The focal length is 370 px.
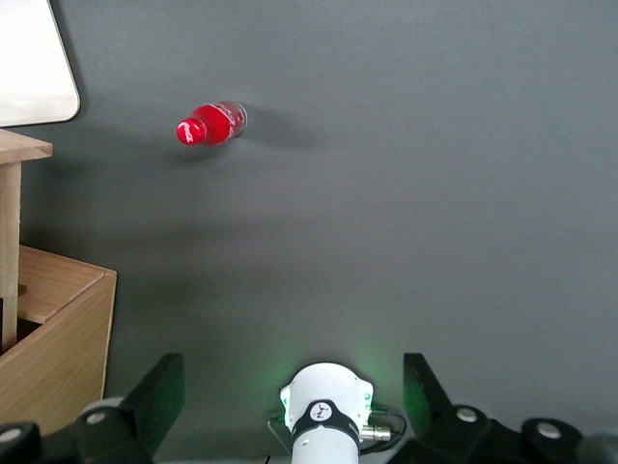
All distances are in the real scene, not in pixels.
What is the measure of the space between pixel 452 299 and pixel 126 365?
0.672m

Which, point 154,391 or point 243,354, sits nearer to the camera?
point 154,391

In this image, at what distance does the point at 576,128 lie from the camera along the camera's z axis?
57.3cm

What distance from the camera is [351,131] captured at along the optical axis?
58.6 cm

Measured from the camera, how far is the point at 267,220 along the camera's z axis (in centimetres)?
64.4

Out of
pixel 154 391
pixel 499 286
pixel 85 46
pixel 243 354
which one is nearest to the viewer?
pixel 154 391

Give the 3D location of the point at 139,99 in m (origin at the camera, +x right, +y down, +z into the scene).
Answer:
(-0.272, -0.208, 0.577)

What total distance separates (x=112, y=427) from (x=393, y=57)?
572 mm

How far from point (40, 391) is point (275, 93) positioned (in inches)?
22.22

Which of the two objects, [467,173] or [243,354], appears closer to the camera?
[467,173]

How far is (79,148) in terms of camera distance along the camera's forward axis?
23.91 inches

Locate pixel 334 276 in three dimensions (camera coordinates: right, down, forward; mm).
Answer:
(38, 81, 680)

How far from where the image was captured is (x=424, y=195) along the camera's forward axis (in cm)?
62.0

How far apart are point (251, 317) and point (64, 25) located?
1.829 feet

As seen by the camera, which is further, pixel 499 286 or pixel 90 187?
pixel 499 286

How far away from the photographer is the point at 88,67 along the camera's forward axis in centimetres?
56.2

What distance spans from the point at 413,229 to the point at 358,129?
19.6cm

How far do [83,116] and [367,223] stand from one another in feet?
1.618

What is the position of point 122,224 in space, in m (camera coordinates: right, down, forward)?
(-0.339, -0.013, 0.655)

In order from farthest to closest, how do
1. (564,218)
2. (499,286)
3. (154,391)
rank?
1. (499,286)
2. (564,218)
3. (154,391)

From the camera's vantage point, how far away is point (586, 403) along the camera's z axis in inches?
30.41

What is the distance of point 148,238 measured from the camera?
2.176ft

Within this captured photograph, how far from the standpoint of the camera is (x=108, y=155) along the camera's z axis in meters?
0.611
